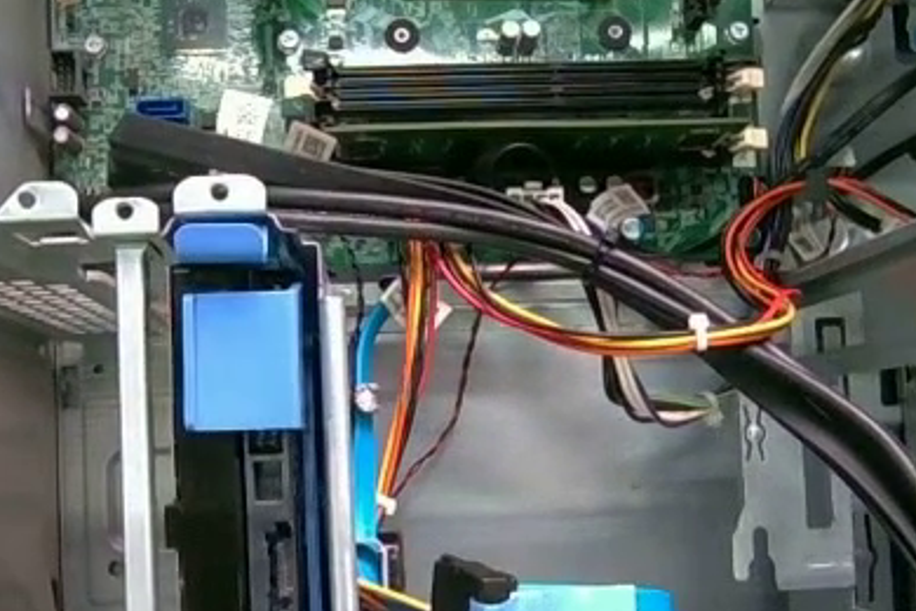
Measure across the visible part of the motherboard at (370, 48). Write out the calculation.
Real size ≈ 24.3 cm
Endpoints: (55, 48), (752, 48)
Apparent size = 752 − 55 = 697 px
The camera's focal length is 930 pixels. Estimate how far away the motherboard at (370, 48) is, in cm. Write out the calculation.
Distance = focal length × real size ÷ apparent size = 930 × 24.3 ÷ 697 = 32.4 cm
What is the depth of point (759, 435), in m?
0.28
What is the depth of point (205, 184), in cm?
17.5
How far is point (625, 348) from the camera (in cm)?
24.0
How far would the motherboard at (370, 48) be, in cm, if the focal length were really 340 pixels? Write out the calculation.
Distance = focal length × real size ÷ apparent size = 340 × 24.3 ÷ 697 = 11.9 cm
